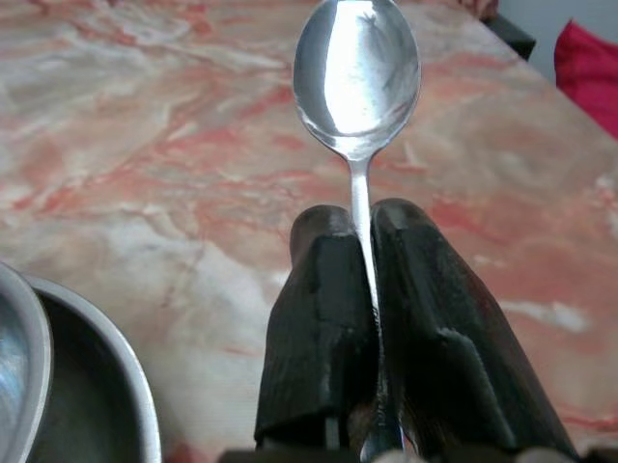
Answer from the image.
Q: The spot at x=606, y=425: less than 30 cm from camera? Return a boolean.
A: true
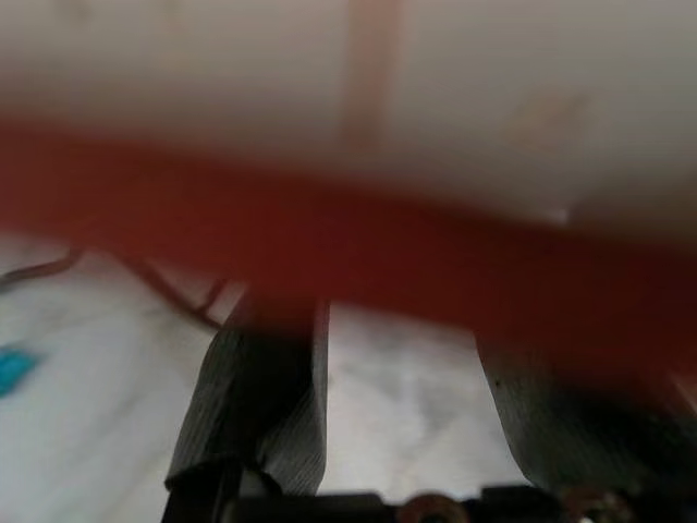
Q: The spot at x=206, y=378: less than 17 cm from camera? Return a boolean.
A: true
